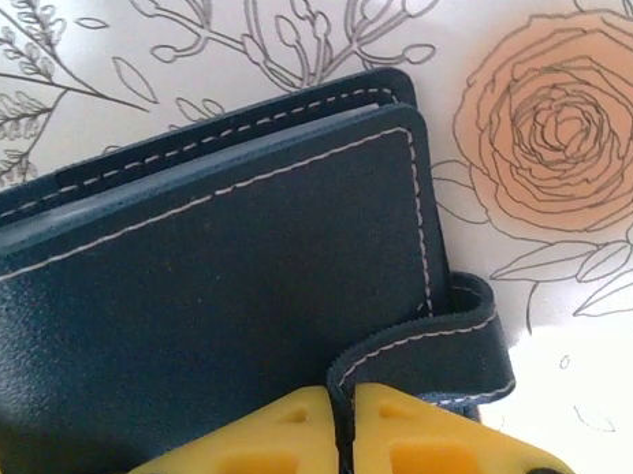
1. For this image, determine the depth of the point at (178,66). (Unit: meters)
The depth of the point at (178,66) is 0.101m.
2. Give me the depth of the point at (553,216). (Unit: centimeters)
Relative to the camera, the point at (553,216) sits at a depth of 9.5cm.
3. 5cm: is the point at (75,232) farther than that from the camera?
yes
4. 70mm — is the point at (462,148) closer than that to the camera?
no
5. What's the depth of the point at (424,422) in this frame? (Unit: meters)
The depth of the point at (424,422) is 0.075m.
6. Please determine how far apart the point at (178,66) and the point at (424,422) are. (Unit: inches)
distance from the point at (178,66) to the point at (424,422) is roughly 3.0in
